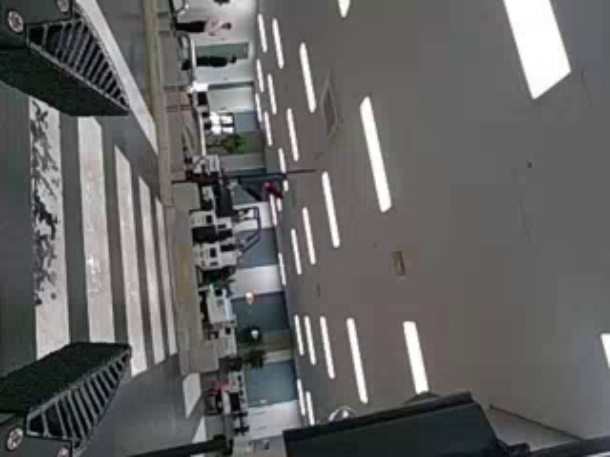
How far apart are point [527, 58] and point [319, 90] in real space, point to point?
~15.3ft.

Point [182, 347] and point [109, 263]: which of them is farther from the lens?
Point [182, 347].

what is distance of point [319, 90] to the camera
~21.6ft.

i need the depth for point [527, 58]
~7.2ft.

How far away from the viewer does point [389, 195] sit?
~14.3ft.

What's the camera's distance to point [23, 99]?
~7.3ft.

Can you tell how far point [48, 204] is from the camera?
~7.9ft.

